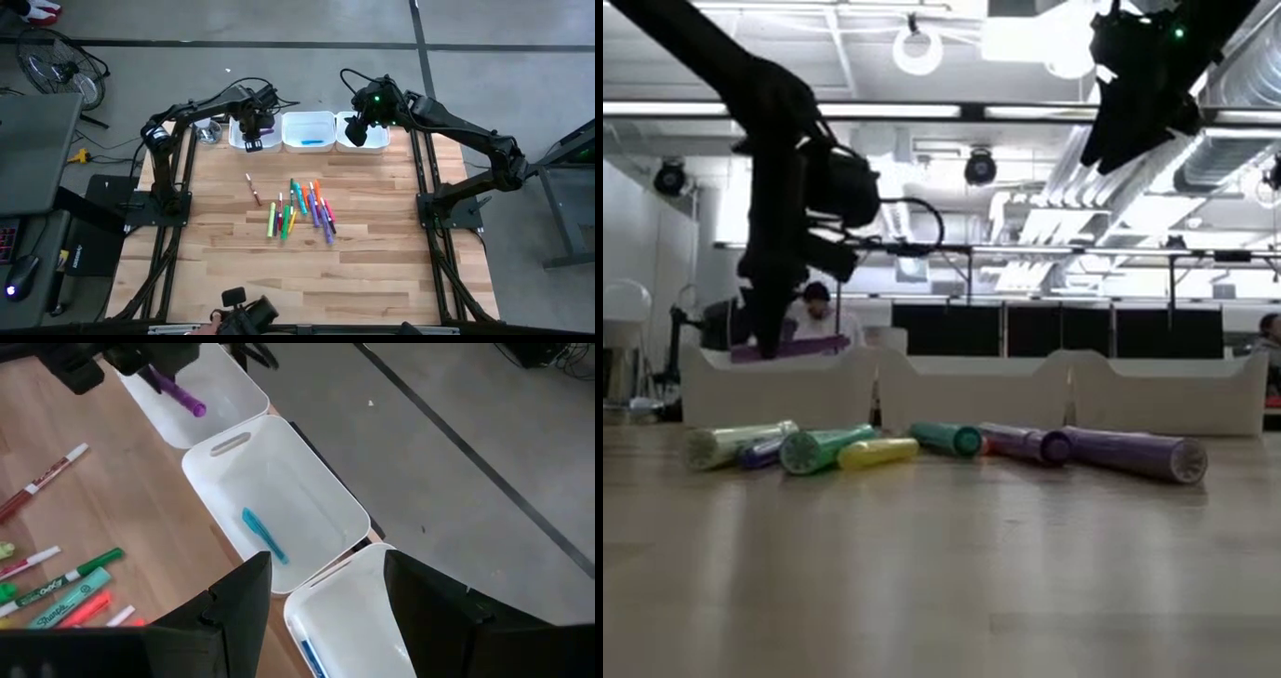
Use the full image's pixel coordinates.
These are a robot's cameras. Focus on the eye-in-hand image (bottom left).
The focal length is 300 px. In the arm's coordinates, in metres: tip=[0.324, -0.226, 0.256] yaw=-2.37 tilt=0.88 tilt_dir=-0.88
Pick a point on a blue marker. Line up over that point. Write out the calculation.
Blue marker: at (261, 533)
Spot straight below the gripper: (288, 642)
Gap right in the image ≈ -0.039 m
Gap up in the image ≈ 0.127 m
Image right, in the arm's axes = (cos(yaw), sin(yaw)) = (cos(-2.37), sin(-2.37)) = (-0.717, -0.697)
Image up, in the arm's axes = (-sin(yaw), cos(yaw)) = (0.697, -0.717)
Move = gap right * image right + gap up * image up = -0.039 * (-0.717, -0.697) + 0.127 * (0.697, -0.717) = (0.116, -0.064) m
New position = tip + move = (0.324, -0.226) + (0.116, -0.064) = (0.440, -0.290) m
Length of the move = sqrt(0.116^2 + (-0.064)^2) = 0.132 m
Lined up before moving (within 0.02 m)? 0.132 >= 0.02, so no
